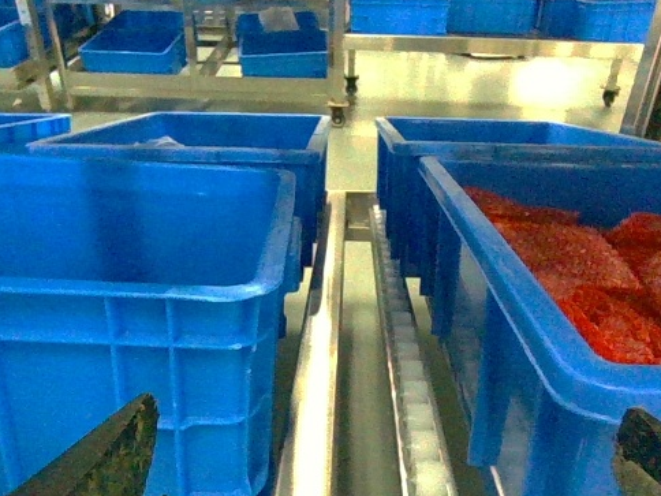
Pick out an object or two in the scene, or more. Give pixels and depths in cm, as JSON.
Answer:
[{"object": "roller rails", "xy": [425, 469], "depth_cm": 38.2}, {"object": "box", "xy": [85, 347], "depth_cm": 25.5}]

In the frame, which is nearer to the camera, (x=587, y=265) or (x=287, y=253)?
(x=287, y=253)

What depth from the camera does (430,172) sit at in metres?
0.537

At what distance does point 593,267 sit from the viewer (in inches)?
19.23

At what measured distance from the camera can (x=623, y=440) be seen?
0.314ft

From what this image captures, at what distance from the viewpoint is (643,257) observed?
52.8 centimetres

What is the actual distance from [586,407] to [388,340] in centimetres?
39.0

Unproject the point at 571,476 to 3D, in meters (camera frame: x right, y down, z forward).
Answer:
(0.100, 0.094, 0.220)

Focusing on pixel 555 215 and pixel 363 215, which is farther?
pixel 363 215

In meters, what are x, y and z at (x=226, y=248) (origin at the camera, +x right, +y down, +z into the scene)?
(-0.108, 0.001, 0.569)

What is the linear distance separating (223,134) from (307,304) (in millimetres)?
551

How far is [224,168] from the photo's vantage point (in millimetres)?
550

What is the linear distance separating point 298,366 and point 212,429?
0.210m

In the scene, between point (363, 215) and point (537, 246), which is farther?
point (363, 215)

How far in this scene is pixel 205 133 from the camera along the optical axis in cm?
104.9

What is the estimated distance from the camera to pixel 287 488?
0.335 metres

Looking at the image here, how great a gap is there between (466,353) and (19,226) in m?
0.463

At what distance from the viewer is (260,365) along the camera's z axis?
0.283 meters
